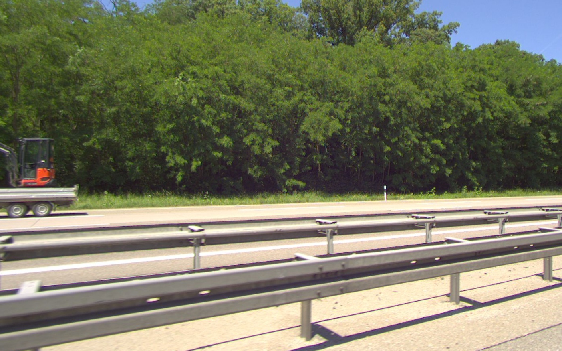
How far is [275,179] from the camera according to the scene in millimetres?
34479

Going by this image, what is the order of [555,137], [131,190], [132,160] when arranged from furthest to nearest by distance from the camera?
[555,137]
[131,190]
[132,160]

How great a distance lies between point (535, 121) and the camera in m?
46.3

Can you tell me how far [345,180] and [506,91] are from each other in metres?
20.2

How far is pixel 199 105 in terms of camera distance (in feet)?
87.5

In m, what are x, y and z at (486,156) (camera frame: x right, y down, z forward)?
(23.96, -2.08, 44.38)

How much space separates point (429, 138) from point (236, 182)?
1779cm

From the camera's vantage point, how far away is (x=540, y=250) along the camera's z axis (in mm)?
4630

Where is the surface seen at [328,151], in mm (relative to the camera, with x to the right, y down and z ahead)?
(4495, -2146, 36617)

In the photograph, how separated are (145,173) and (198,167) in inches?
154

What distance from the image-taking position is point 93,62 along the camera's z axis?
2435 centimetres

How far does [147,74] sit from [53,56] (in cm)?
518

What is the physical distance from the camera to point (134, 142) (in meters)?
27.1

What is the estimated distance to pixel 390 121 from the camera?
3332 centimetres

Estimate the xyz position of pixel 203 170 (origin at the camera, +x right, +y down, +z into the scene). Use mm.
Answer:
(-6013, -409, 31358)

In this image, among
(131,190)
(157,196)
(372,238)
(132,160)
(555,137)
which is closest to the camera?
(372,238)

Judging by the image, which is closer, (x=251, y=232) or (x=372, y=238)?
(x=251, y=232)

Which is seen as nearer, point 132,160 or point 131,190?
point 132,160

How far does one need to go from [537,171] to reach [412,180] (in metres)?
18.5

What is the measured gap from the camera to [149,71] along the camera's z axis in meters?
28.7

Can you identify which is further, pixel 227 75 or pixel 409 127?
pixel 409 127

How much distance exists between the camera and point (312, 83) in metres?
34.5

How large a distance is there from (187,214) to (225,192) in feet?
45.6
